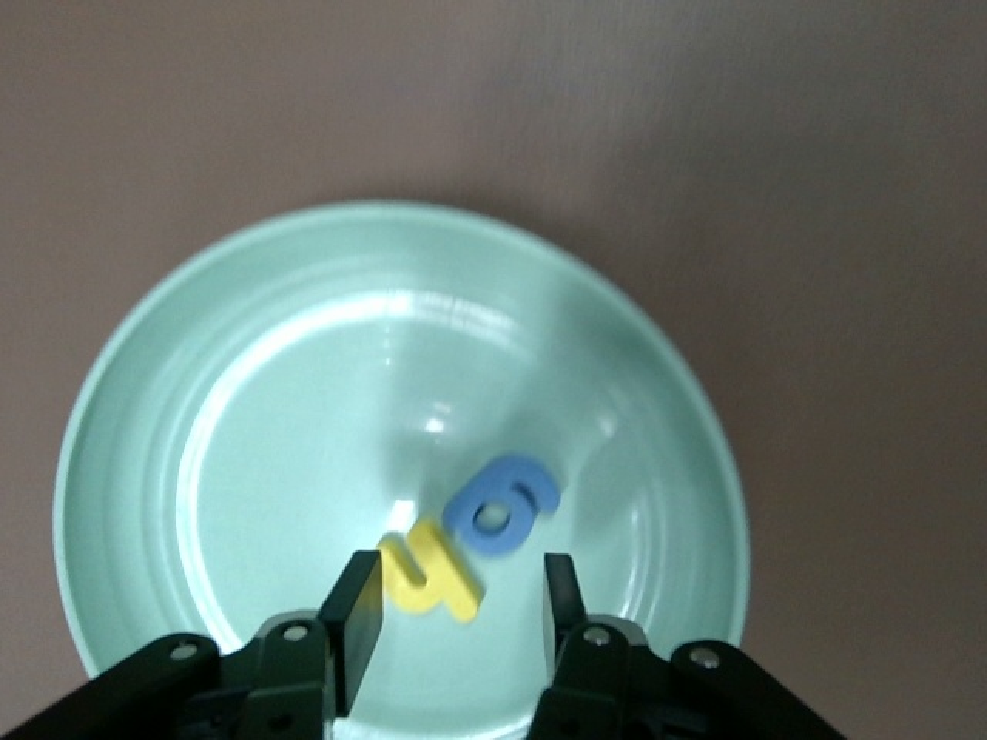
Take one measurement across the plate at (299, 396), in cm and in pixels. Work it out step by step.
True size ≈ 19.0 cm
Opposite edges: (59, 470), (734, 470)
Size in pixels = 734 - 59 = 675 px
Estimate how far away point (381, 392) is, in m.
0.185
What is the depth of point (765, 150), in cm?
17.0
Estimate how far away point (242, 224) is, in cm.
18.9
